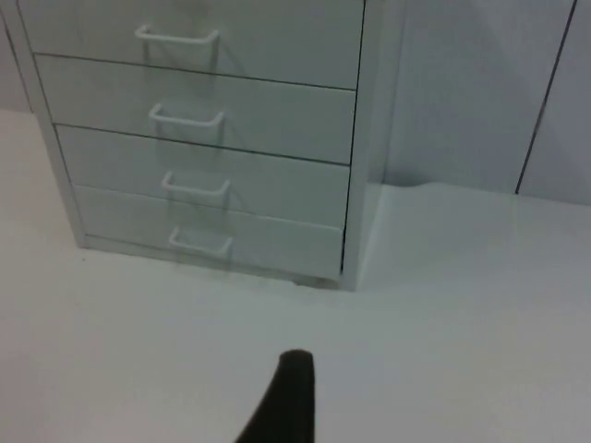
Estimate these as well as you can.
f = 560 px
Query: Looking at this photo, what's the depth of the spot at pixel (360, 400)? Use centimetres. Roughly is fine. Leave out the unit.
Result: 54
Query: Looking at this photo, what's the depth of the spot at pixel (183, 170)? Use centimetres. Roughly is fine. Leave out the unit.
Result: 59
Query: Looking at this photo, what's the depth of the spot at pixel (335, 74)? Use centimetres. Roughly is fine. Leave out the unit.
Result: 48
